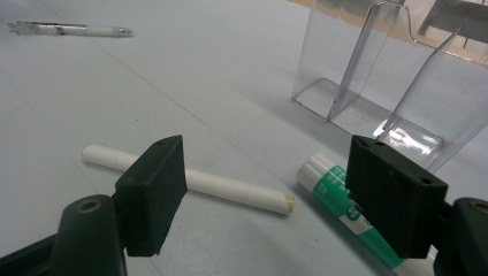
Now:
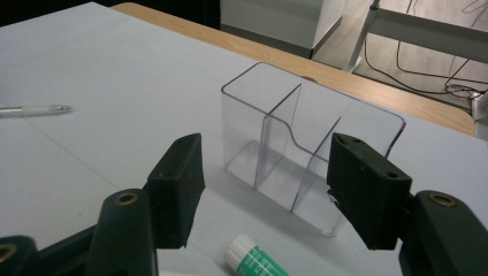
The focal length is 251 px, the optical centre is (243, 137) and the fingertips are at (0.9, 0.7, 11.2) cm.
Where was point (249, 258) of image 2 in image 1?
[330, 175]
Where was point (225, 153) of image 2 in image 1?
[294, 86]
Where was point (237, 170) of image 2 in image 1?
[307, 102]
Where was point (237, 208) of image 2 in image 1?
[307, 137]
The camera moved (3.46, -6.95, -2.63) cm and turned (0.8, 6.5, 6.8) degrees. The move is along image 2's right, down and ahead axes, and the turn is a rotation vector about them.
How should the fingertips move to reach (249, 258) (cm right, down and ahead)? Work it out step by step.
Same point in image 1: (330, 175)
Lens distortion: small
With the camera's turn undone = (330, 175) rotated by (-0.8, -6.5, -6.8) degrees = (303, 169)
Shift in y = 169 - 258 = -89 px
Pixels from centre = 169 - 137 = 32 px
Depth = (focal length * move down - pixels from centre * move ahead) / shift = (251 * (-6.95) - 32 * (-2.63)) / (-89) = (-1744.45 - (-84.16)) / (-89) = -1660.29 / (-89) = 18.7 cm
Right of the camera = (x - centre x) * depth / focal length = (249 - 243) * 18.7 / 251 = 0.4 cm
Down from the camera = (y - centre y) * depth / focal length = (258 - 137) * 18.7 / 251 = 9.0 cm
Offset = (right, down, depth) - fingertips = (0.4, 9.0, 18.7) - (0.9, 0.7, 11.2) = (-0.5, 8.3, 7.5) cm
Between the fingers? no
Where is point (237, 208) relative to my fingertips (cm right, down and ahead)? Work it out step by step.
Same point in image 1: (307, 137)
Lens distortion: small
With the camera's turn undone = (307, 137) rotated by (-0.8, -6.5, -6.8) degrees = (277, 135)
Shift in y = 135 - 208 = -73 px
Pixels from centre = 135 - 137 = -2 px
Depth = (focal length * move down - pixels from centre * move ahead) / shift = (251 * (-6.95) - (-2) * (-2.63)) / (-73) = (-1744.45 - 5.26) / (-73) = -1749.71 / (-73) = 24.0 cm
Right of the camera = (x - centre x) * depth / focal length = (237 - 243) * 24.0 / 251 = -0.6 cm
Down from the camera = (y - centre y) * depth / focal length = (208 - 137) * 24.0 / 251 = 6.8 cm
Offset = (right, down, depth) - fingertips = (-0.6, 6.8, 24.0) - (0.9, 0.7, 11.2) = (-1.5, 6.1, 12.8) cm
Between the fingers? no
